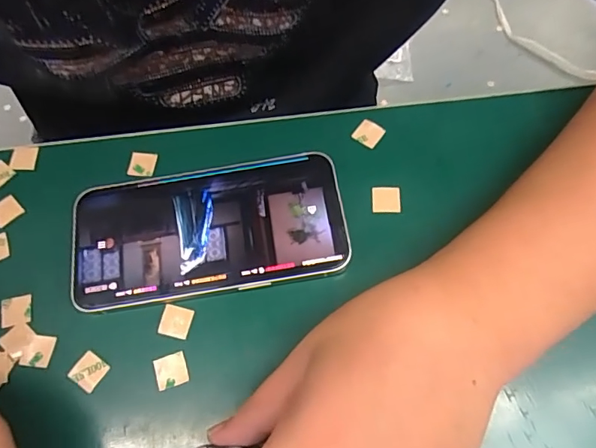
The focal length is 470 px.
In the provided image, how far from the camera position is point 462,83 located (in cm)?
126.8

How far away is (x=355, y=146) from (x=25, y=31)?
18.1 cm

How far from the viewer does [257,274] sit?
0.795ft

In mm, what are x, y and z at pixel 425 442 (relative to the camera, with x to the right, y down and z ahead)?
(43, 74, 160)

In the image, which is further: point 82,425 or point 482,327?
point 82,425

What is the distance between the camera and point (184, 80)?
11.68 inches

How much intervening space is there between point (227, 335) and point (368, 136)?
0.460 feet

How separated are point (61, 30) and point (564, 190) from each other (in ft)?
0.811

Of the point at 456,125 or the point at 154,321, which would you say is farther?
the point at 456,125

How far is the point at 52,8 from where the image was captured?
0.220m

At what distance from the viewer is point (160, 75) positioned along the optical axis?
0.290 metres

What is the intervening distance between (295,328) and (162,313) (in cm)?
6.9

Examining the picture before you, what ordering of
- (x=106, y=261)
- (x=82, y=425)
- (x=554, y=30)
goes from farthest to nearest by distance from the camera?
(x=554, y=30), (x=106, y=261), (x=82, y=425)

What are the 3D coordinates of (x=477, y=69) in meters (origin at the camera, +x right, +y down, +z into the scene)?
(0.484, -0.415, 1.267)

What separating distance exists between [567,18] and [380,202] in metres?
1.353

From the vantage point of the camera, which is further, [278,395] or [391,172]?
[391,172]

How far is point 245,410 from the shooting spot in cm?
20.7

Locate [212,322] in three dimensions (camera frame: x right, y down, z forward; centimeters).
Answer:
(-4.4, 5.1, 24.2)

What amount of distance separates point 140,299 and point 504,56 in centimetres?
127.3

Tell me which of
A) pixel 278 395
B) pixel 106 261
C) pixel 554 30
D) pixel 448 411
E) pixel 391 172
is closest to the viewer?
pixel 448 411

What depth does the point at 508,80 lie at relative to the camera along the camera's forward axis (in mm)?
1221

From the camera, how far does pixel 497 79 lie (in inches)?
48.55

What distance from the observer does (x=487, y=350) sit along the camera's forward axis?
0.182m
